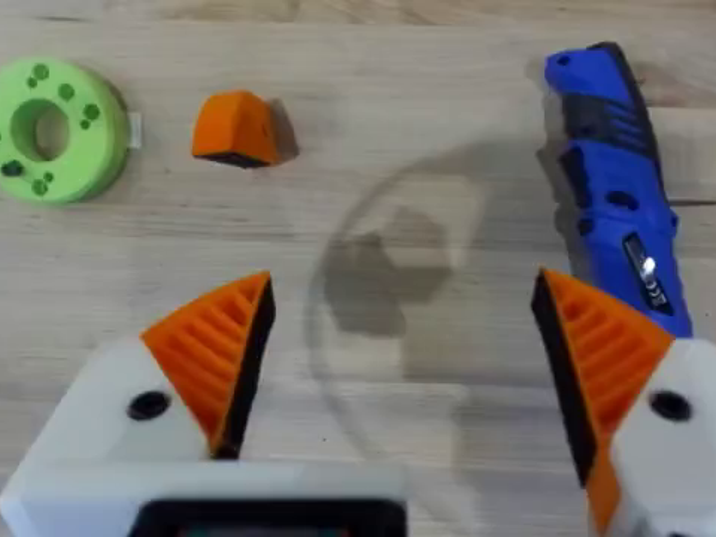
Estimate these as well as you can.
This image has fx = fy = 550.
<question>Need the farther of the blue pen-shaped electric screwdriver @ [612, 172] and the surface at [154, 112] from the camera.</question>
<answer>Farther: the surface at [154, 112]</answer>
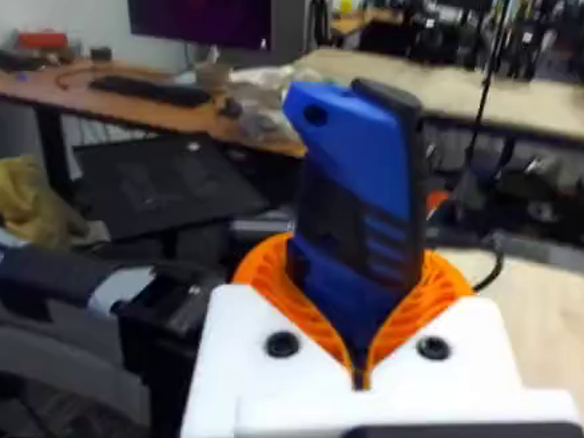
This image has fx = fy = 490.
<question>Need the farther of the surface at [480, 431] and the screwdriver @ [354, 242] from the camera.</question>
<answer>Farther: the screwdriver @ [354, 242]</answer>
